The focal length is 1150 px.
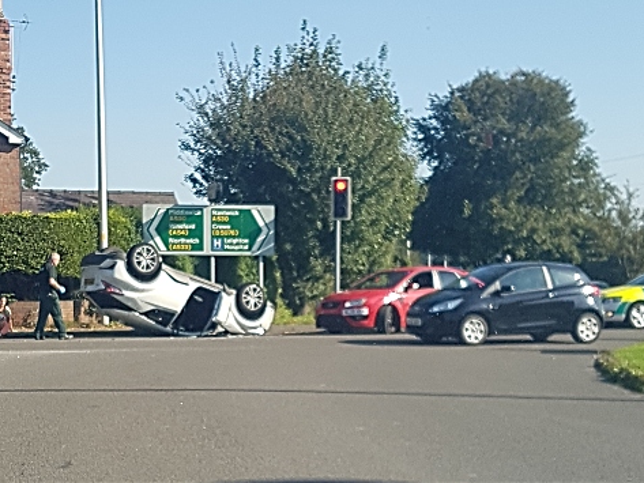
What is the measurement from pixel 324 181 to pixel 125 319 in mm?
11039

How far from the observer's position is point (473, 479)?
8148mm

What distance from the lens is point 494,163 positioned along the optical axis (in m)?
60.1

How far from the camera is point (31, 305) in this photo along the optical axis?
84.8ft

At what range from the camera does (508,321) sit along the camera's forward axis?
20616mm

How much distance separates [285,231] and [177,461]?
2416 centimetres

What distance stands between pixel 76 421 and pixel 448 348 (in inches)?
379

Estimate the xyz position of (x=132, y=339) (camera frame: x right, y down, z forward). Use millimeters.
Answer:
(-3674, 1903, 22198)

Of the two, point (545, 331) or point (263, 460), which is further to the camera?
point (545, 331)

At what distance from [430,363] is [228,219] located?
13.2 m

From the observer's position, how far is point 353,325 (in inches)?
966

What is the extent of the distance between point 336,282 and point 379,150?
20.7ft

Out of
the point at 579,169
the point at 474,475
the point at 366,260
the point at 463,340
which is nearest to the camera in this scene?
the point at 474,475

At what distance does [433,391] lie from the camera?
13.2 meters

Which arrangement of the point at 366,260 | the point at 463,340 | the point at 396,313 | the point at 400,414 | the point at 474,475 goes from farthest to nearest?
the point at 366,260
the point at 396,313
the point at 463,340
the point at 400,414
the point at 474,475

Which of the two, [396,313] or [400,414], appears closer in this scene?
[400,414]

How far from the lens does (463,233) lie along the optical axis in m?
60.3

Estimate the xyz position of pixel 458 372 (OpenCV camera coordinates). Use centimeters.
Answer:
(182, 175, 1537)

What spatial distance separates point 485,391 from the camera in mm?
13274

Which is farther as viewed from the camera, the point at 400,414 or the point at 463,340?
the point at 463,340

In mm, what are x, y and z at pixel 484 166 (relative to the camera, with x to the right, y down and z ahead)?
(8501, -3930, 60366)

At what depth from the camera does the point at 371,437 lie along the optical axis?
987 centimetres

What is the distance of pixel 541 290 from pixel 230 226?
10355mm
